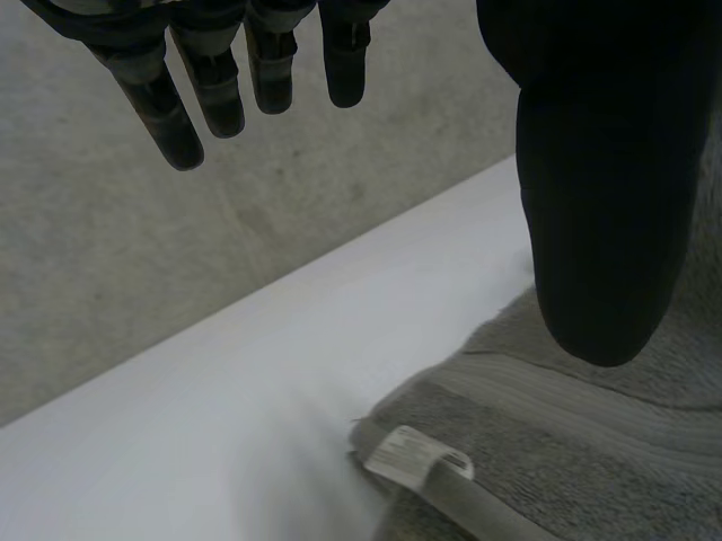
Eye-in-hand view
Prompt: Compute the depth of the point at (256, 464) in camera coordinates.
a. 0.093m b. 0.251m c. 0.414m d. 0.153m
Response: c

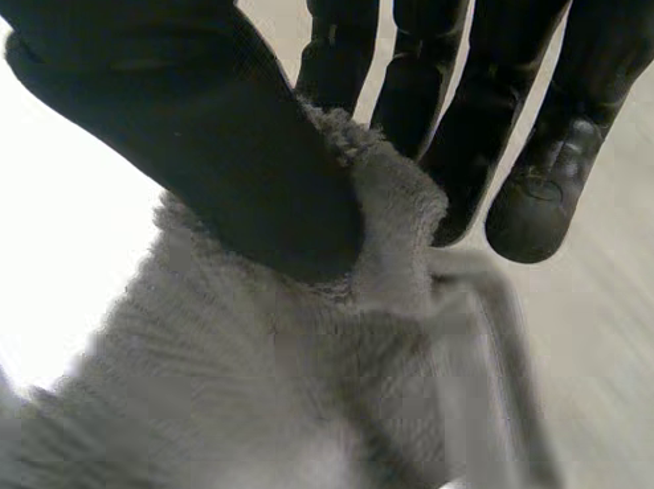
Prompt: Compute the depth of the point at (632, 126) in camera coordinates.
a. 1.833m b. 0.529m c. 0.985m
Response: b

